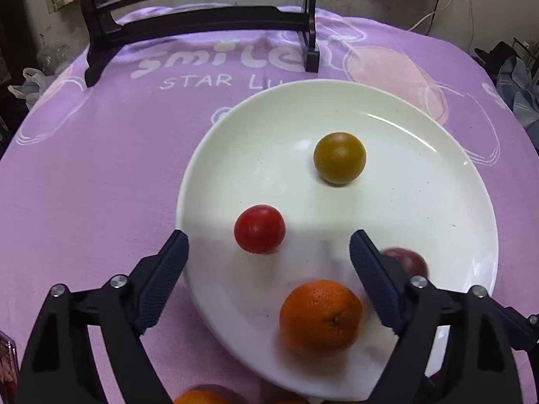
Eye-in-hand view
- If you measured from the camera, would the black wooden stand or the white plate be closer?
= white plate
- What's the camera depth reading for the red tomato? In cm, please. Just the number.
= 13
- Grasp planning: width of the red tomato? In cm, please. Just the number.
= 3
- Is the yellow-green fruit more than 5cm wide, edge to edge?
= no
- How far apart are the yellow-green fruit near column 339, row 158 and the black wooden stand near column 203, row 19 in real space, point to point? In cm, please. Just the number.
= 29
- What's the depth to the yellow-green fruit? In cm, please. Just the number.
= 16
